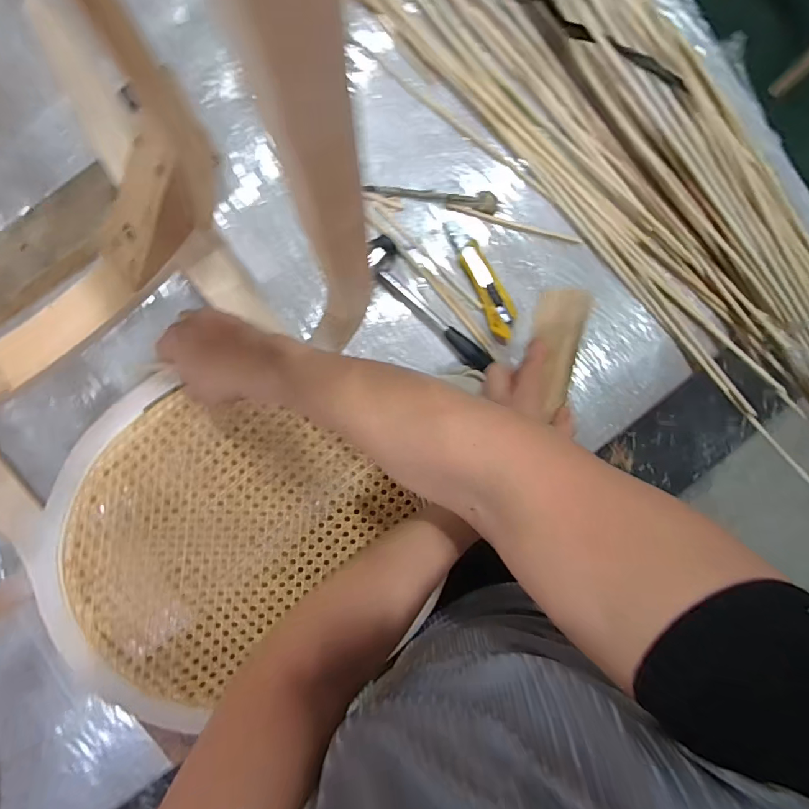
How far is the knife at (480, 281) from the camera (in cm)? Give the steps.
Edges: (456, 225), (510, 342)
Actual size parallel to the image plane ≈ 17.0 cm
Size in pixels = √((510 - 456)² + (342 - 225)²) = 129 px
Focal length ≈ 460 px
Distance from the camera = focal length · actual size / size in pixels = 460 · 17.0 / 129 = 60.6 cm
